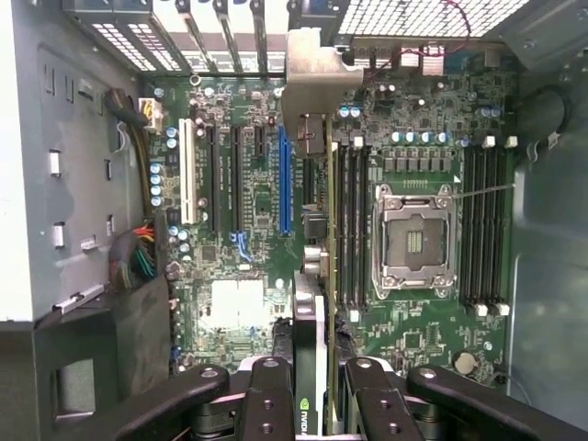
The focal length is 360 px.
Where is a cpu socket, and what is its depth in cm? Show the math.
Position in the image: (413, 231)
Endpoints: (413, 195), (413, 288)
Apparent size = 288 − 195 = 93 px
Physical size ≈ 8.3 cm
Distance = focal length × physical size ÷ apparent size = 360 × 8.3 ÷ 93 = 32.1 cm
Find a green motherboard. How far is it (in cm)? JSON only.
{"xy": [235, 256], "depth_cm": 31.7}
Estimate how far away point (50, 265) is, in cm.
18.4
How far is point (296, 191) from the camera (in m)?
0.314
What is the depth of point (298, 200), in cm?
31.5
